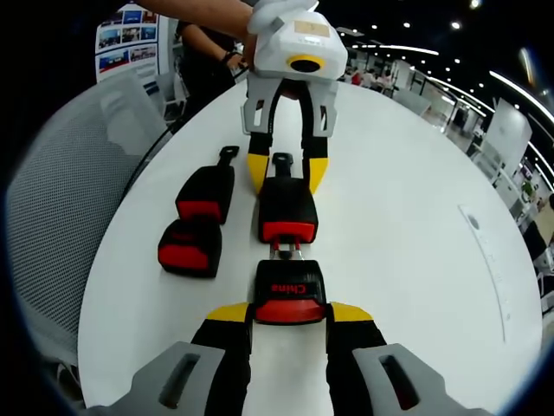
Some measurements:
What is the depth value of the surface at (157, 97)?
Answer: Depth: 125.3 cm.
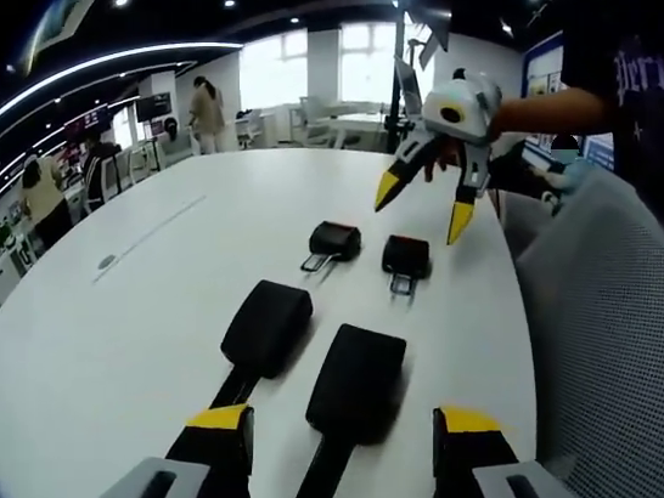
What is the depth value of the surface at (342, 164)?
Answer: Depth: 61.6 cm.
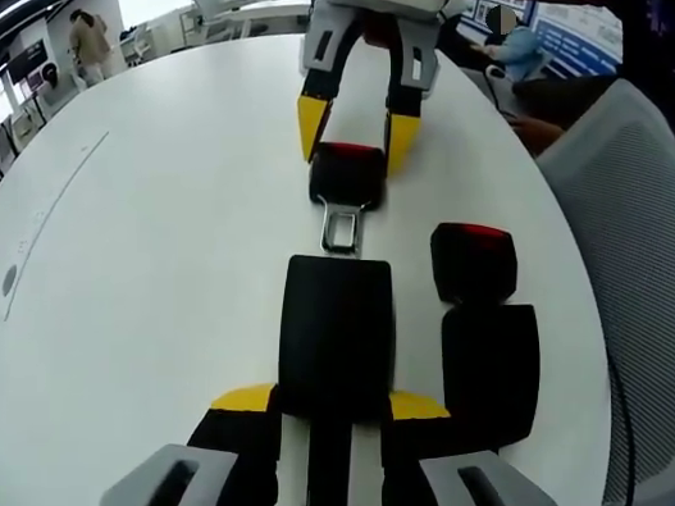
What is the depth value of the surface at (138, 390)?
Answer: Depth: 11.4 cm.
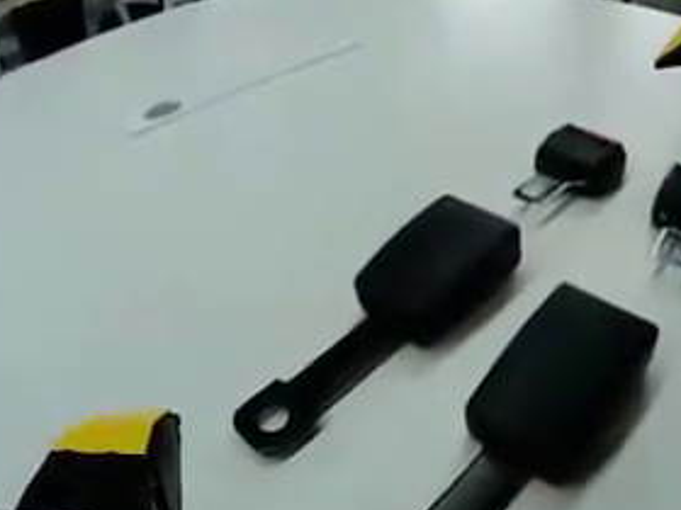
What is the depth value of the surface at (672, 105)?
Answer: Depth: 37.2 cm.
